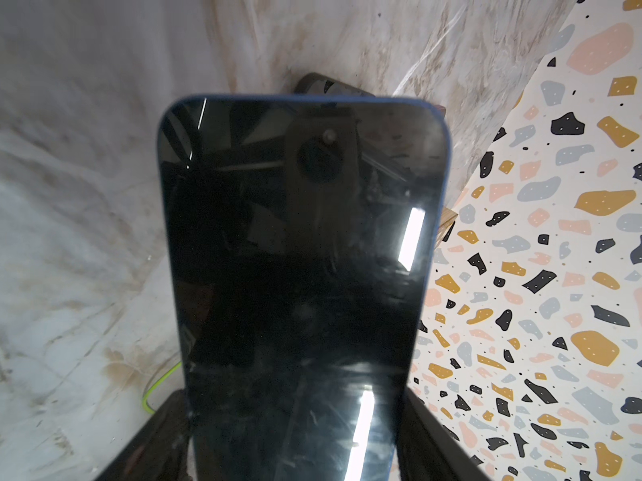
Looking through the camera, the surface at [551, 361] is about 587mm away.
The surface at [599, 177] lies at roughly 478mm from the camera.
In terms of distance to the camera, between the surface at [59, 360] and the surface at [88, 451] the larger belongs to the surface at [88, 451].
A straight line from the surface at [59, 360] to the surface at [574, 188] would be 679mm long.
The estimated depth of the surface at [57, 332] from the camera is 110mm.
Looking through the camera, the surface at [574, 188] is about 499mm away.
